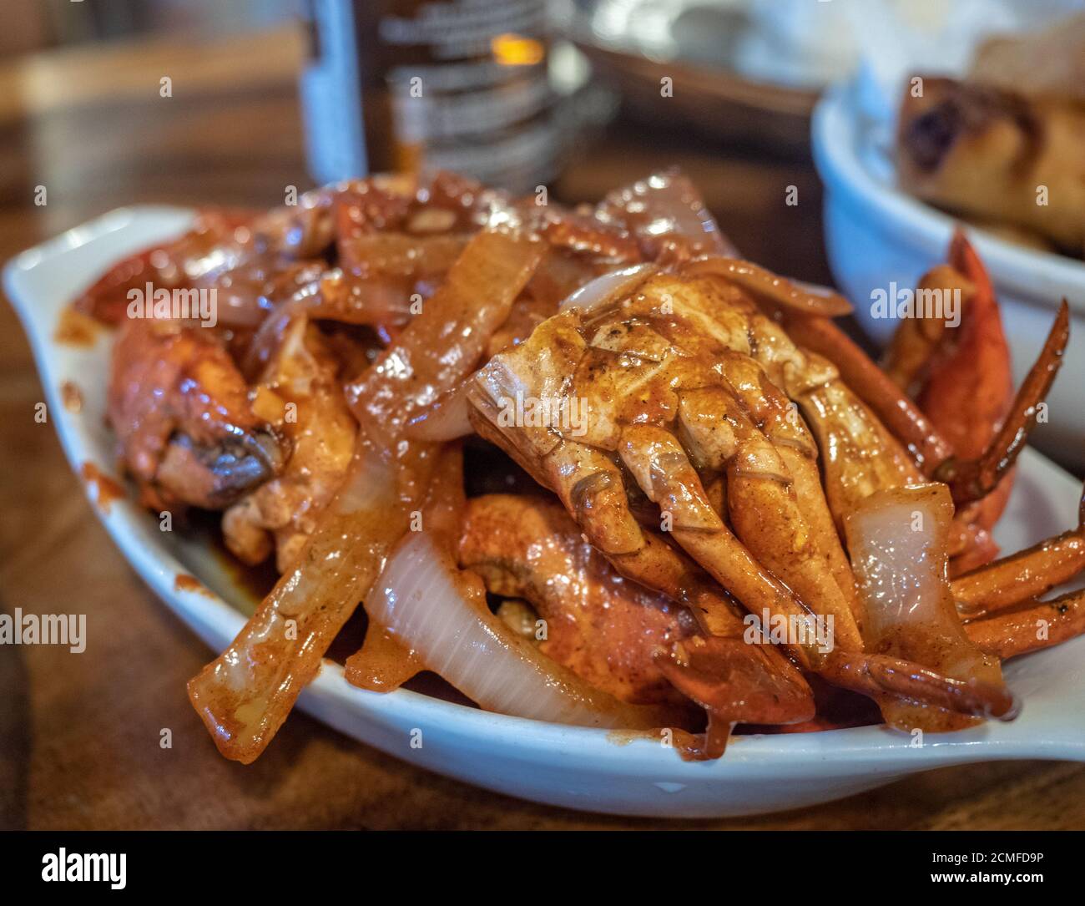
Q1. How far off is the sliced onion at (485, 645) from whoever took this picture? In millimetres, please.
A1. Approx. 260 millimetres

